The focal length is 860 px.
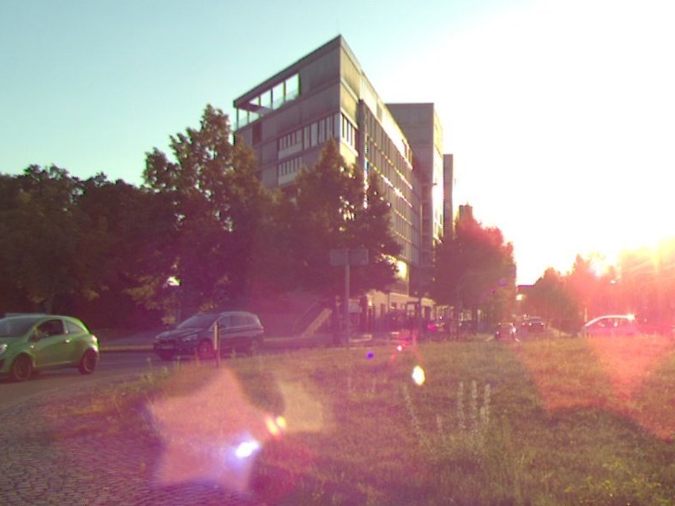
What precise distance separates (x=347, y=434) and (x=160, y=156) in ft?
144

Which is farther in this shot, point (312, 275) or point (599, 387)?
point (312, 275)

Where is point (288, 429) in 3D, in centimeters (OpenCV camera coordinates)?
(-48, 174, 885)

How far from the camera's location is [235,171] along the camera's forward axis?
52.5 meters

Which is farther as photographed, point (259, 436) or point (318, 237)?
point (318, 237)

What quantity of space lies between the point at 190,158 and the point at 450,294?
33.2 m

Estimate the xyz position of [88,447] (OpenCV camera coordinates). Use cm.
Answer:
(-252, 195, 924)

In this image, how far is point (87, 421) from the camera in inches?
455

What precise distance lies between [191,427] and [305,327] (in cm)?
6820

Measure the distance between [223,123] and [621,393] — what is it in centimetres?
4322

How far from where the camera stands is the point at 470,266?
76875mm

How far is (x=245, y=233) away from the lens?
4665 centimetres

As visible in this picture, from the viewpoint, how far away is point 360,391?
12850 mm

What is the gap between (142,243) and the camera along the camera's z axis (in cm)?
4817

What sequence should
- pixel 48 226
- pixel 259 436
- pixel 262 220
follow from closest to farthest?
pixel 259 436 < pixel 48 226 < pixel 262 220

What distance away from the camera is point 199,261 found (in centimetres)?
4821

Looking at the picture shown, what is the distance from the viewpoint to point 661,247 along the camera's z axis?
2143 inches

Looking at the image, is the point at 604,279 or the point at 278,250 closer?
the point at 278,250

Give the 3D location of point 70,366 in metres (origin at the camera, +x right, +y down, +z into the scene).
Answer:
(-6.27, 2.67, 21.65)

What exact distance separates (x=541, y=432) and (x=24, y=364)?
14.6 metres

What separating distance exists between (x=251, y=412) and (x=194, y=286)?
38.1 metres

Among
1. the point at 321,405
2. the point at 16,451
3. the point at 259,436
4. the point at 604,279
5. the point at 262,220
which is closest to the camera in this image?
the point at 259,436

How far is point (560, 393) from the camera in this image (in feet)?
37.8
